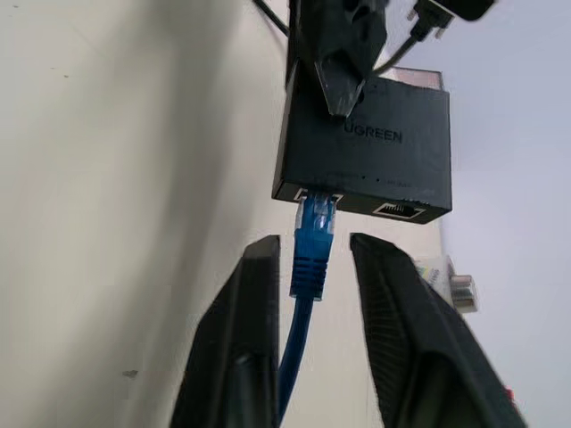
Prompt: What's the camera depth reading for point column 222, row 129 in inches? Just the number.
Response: 8.0

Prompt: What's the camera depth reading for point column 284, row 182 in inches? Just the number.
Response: 4.1

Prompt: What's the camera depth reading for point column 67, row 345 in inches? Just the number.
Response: 4.3

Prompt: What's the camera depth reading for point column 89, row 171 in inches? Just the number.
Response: 5.1

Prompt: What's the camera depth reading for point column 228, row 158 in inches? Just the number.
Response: 8.0

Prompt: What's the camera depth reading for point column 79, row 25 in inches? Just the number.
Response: 5.5

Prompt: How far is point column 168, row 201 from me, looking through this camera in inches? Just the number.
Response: 6.2

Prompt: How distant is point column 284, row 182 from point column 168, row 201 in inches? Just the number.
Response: 3.0

